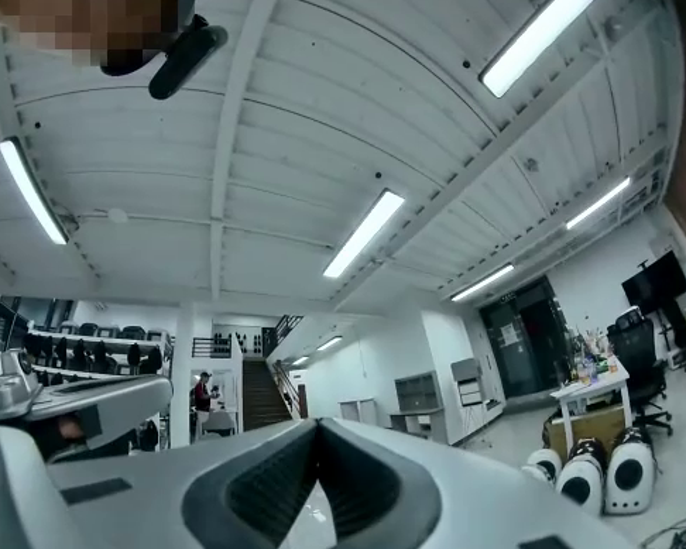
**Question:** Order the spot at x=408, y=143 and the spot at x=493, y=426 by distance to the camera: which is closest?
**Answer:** The spot at x=408, y=143

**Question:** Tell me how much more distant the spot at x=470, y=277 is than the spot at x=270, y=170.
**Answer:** 2.0 m

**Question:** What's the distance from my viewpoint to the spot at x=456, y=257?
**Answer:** 3.4 m

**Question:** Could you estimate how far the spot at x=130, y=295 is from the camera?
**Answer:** 2.3 m

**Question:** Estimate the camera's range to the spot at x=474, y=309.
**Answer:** 4.8 m

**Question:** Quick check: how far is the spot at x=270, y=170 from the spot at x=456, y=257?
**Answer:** 3.0 m

